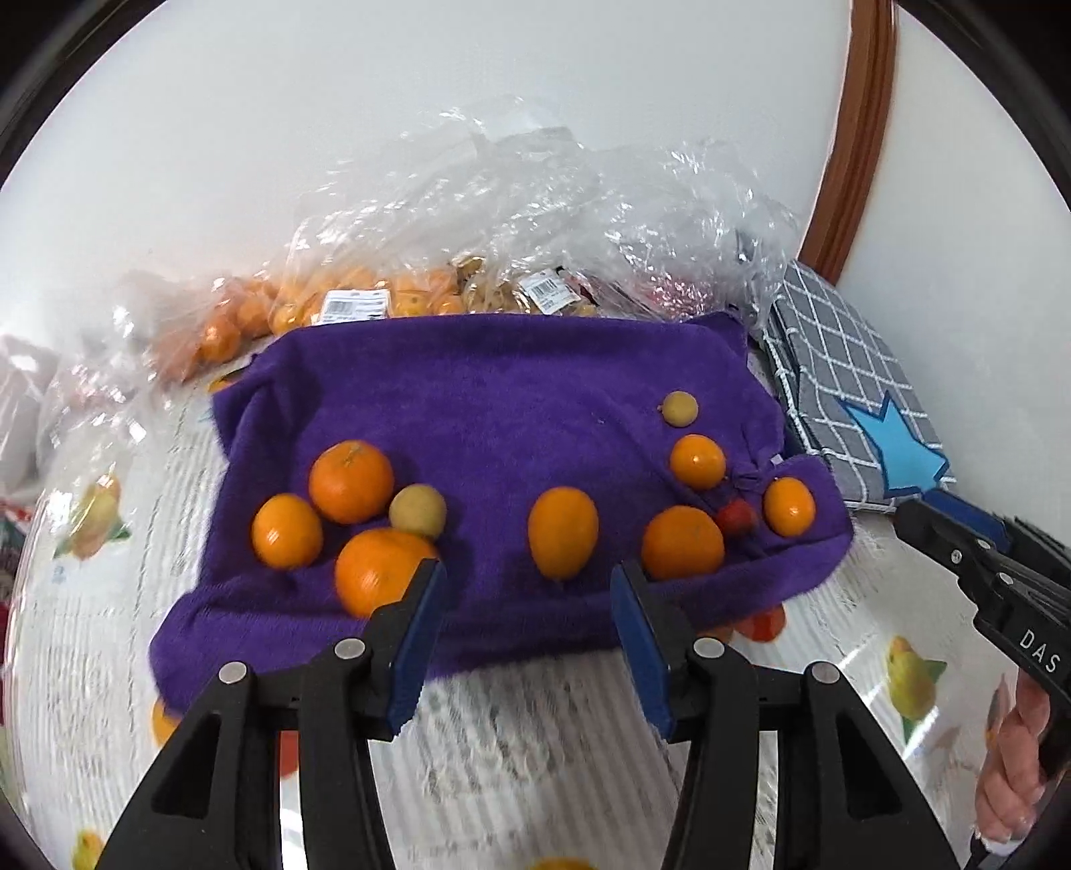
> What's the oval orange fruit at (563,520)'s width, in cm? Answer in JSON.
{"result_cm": 3.1}
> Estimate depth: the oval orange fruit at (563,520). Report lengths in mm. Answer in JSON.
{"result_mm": 177}
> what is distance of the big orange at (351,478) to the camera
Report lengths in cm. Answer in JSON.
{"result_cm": 17.6}
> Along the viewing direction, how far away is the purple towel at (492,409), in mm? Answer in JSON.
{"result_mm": 258}
